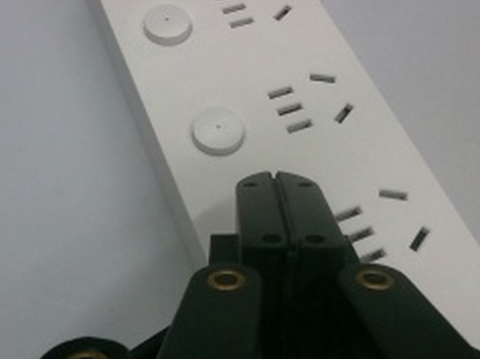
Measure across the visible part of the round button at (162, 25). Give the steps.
Physical span ≈ 1.4 cm
Opposite edges: (144, 25), (191, 25)
Apparent span = 191 - 144 = 47 px
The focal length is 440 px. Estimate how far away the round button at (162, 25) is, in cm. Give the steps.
Depth = focal length × physical span / apparent span = 440 × 1.4 / 47 = 13.1 cm
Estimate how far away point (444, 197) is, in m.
0.121
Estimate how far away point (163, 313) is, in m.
0.134
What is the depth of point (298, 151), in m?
0.124
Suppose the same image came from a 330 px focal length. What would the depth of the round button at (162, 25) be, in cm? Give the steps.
Depth = focal length × physical span / apparent span = 330 × 1.4 / 47 = 9.8 cm
